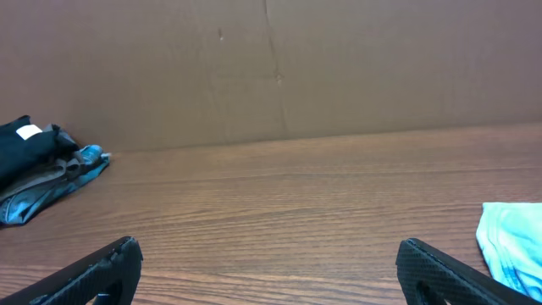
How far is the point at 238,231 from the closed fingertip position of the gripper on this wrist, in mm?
304

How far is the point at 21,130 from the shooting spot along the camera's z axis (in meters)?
0.55

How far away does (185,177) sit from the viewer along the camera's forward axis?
55.6 centimetres

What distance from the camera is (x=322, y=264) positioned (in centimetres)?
31.3

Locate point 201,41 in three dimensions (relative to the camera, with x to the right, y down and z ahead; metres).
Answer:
(-0.139, -0.228, 0.572)

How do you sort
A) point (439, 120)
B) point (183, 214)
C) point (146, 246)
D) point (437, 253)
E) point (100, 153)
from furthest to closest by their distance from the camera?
point (100, 153) > point (439, 120) > point (183, 214) > point (146, 246) > point (437, 253)

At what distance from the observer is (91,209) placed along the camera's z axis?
19.64 inches

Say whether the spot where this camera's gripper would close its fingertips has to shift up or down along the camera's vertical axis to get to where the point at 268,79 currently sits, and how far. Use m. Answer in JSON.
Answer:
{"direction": "up", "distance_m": 0.191}

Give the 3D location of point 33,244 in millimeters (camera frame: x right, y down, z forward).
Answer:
(-371, 147, 429)

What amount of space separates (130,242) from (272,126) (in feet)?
1.85

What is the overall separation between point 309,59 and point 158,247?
44.0 centimetres

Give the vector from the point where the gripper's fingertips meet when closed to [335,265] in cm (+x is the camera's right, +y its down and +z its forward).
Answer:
(7.6, 9.4, 21.4)

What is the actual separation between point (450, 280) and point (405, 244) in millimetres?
23

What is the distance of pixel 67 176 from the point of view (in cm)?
55.5

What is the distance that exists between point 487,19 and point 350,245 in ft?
1.59

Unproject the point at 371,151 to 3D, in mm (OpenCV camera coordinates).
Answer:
(202, 0, 538)

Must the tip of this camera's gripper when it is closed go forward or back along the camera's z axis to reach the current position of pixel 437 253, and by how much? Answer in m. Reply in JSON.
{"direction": "back", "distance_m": 0.018}

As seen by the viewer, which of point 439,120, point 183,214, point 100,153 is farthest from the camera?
point 100,153

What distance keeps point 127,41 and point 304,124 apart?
42.8 centimetres

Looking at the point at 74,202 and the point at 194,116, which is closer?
the point at 74,202

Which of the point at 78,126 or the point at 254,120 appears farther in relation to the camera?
the point at 78,126

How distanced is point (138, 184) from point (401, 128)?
573mm

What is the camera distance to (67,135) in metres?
0.71

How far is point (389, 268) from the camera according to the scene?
0.29 metres

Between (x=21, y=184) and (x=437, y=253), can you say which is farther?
(x=21, y=184)

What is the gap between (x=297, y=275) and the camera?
0.30 metres

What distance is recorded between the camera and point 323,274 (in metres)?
0.30
